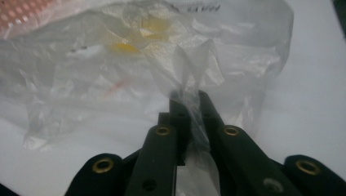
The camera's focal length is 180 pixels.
How much farther the spot at pixel [75, 121] is than the spot at pixel [264, 143] from the camera: 3.4 centimeters.
The depth of the spot at pixel [235, 105] is 16.6 centimeters.
Comparing how far the spot at pixel [226, 105] and the spot at pixel [70, 94] are from the camera, the nearer is the spot at pixel [226, 105].
